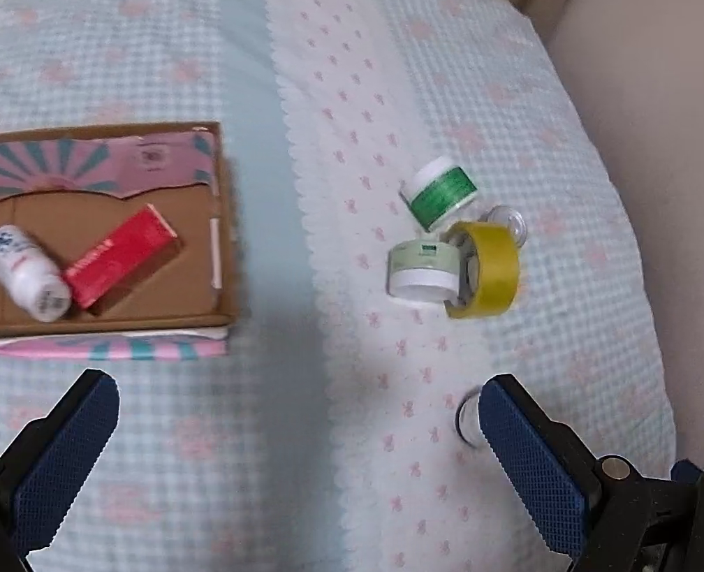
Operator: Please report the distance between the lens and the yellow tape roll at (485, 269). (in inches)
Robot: 14.7 inches.
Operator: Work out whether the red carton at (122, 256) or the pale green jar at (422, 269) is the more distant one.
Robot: The pale green jar.
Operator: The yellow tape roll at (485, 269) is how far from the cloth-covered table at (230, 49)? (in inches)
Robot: 15.6 inches.
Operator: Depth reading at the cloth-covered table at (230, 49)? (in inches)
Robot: 18.1 inches.
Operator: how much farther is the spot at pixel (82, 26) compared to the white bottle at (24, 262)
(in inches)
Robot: 5.3 inches.
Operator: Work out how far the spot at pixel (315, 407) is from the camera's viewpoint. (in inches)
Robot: 14.9 inches.
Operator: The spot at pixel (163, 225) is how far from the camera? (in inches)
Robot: 13.4 inches.
